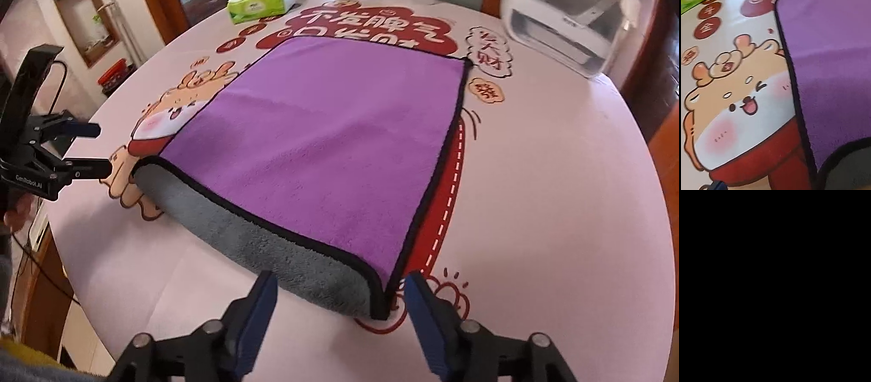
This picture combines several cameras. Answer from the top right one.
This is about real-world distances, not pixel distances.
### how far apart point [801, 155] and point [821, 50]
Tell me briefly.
It's about 0.14 m.

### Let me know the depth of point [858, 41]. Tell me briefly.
Roughly 0.24 m from the viewpoint.

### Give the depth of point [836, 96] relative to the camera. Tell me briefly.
It's roughly 0.20 m from the lens.

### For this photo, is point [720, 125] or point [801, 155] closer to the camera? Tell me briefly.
Point [801, 155], it seems.

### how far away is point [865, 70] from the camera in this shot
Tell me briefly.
Point [865, 70] sits about 0.21 m away.

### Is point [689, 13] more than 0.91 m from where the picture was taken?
no

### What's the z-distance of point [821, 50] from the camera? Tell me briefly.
Close to 0.24 m.

